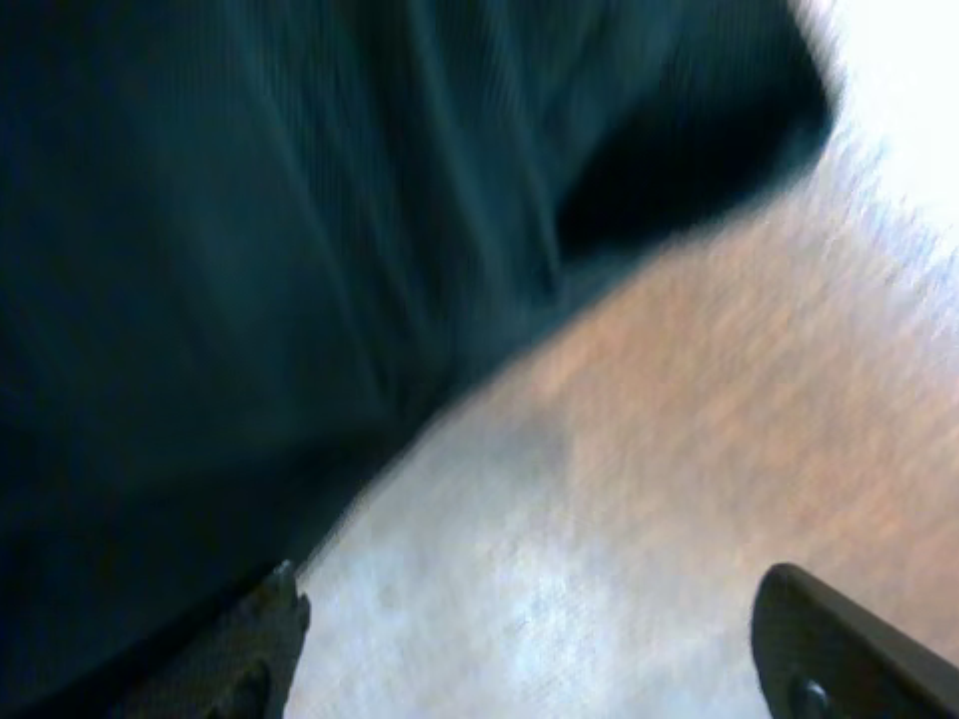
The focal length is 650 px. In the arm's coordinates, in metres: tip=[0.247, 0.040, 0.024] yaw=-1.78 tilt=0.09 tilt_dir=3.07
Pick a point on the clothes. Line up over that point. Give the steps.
Clothes: pixel (192, 240)
Spot straight below the gripper: (523, 444)
Error right in the picture ≈ -0.054 m
Error up in the picture ≈ 0.042 m
Picture right, in the arm's axes = (cos(yaw), sin(yaw)) = (cos(-1.78), sin(-1.78)) = (-0.208, -0.978)
Picture up, in the arm's axes = (-sin(yaw), cos(yaw)) = (0.978, -0.208)
Move = error right · picture right + error up · picture up = -0.054 · (-0.208, -0.978) + 0.042 · (0.978, -0.208) = (0.052, 0.044) m
New position = tip + move = (0.247, 0.040) + (0.052, 0.044) = (0.299, 0.084) m
Distance to move = √(0.052² + 0.044²) = 0.068 m
Lined up to begin with (within 0.02 m)? 0.068 ≥ 0.02, so no
